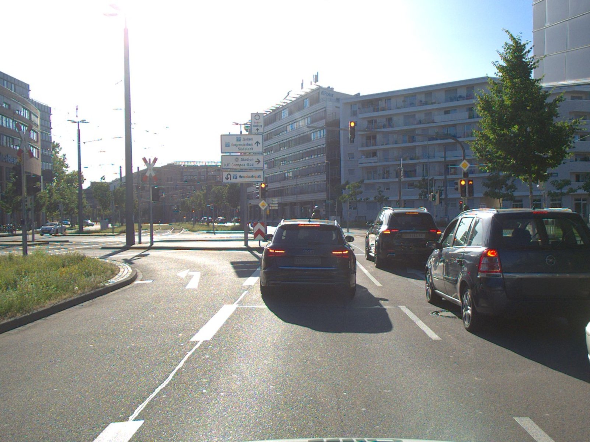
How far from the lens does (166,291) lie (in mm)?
12790

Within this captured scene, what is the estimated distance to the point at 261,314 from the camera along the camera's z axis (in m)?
9.40

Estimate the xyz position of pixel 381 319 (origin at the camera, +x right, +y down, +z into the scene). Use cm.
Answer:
(128, 139, 877)

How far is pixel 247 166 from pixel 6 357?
21.3m

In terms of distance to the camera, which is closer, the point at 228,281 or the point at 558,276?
the point at 558,276

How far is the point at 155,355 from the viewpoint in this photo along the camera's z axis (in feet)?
22.0

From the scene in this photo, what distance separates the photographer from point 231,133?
2800cm

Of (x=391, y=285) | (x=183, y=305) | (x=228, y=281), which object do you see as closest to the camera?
(x=183, y=305)

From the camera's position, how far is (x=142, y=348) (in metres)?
6.96

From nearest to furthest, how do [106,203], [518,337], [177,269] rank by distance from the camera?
[518,337], [177,269], [106,203]

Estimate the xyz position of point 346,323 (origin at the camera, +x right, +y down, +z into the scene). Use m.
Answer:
(0.72, 1.38, 8.40)

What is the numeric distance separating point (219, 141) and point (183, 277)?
13.1 metres

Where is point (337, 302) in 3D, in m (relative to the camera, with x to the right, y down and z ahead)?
(0.77, 1.38, 10.62)

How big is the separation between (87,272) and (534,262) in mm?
11861

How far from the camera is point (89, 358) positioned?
6752mm

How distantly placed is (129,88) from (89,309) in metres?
24.9

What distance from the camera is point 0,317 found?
915 cm

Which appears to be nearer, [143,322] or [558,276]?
[558,276]

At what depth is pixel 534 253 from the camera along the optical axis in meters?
7.30

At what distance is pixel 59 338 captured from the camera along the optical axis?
8034mm

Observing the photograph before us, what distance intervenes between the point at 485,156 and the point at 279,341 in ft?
53.1

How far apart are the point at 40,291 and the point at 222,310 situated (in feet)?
12.0

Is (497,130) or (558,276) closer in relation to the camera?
(558,276)
